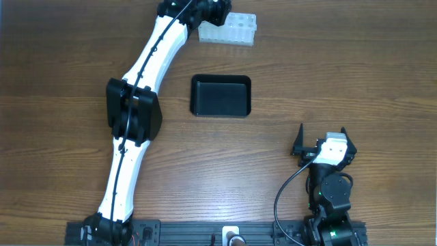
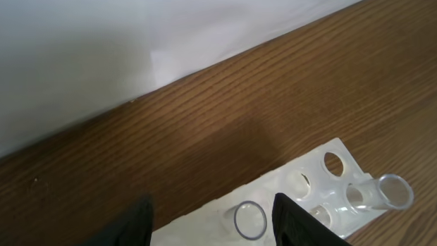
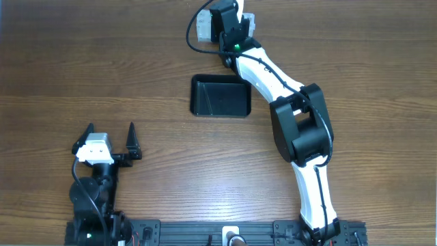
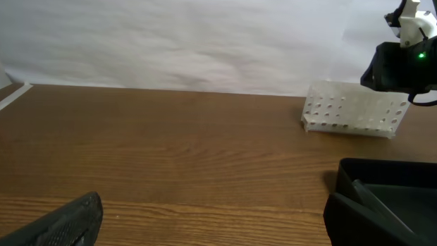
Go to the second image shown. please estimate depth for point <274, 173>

14.8 centimeters

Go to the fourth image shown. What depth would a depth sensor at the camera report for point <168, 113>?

51.6 centimeters

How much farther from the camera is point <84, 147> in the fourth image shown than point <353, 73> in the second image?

8.2 centimeters

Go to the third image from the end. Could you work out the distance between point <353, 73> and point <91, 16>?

31.3 centimeters

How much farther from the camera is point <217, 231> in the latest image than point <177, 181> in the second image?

4.6 centimeters

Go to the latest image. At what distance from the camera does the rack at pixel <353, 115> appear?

46.0 centimeters

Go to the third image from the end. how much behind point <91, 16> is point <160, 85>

10.7 centimeters

